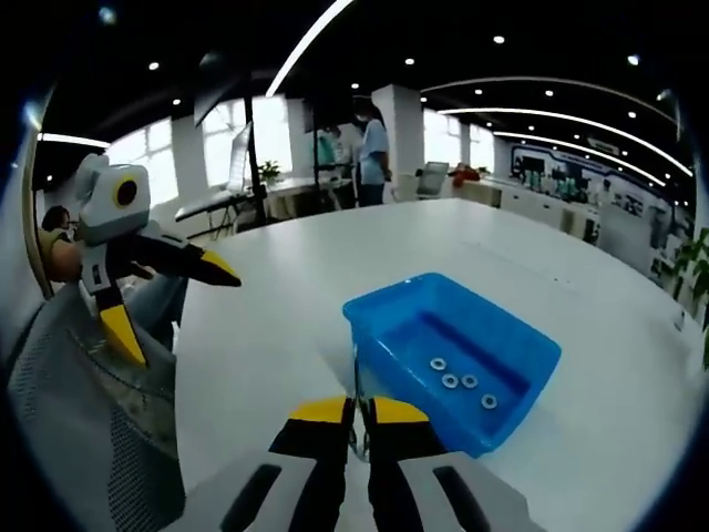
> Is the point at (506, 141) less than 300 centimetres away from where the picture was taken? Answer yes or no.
No.
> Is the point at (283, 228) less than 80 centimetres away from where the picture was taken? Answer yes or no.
Yes.
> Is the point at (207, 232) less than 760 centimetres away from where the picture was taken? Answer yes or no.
Yes.
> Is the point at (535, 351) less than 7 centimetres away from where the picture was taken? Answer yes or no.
No.
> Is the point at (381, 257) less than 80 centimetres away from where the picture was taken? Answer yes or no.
Yes.
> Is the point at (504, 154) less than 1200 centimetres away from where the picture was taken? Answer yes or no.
Yes.
